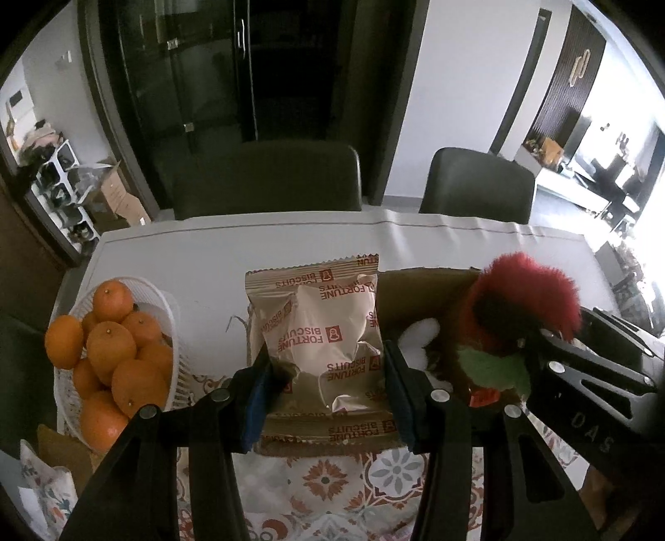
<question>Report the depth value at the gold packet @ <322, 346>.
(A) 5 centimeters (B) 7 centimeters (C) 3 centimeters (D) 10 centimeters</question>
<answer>(D) 10 centimeters</answer>
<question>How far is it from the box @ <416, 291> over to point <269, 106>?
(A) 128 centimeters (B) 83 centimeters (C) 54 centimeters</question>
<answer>(A) 128 centimeters</answer>
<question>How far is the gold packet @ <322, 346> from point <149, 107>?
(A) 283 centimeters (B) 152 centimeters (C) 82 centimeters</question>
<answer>(B) 152 centimeters</answer>
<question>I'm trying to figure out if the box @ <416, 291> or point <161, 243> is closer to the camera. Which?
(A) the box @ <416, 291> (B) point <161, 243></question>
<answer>(A) the box @ <416, 291></answer>
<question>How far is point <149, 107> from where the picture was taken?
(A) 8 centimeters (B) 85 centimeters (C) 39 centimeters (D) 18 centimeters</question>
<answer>(B) 85 centimeters</answer>
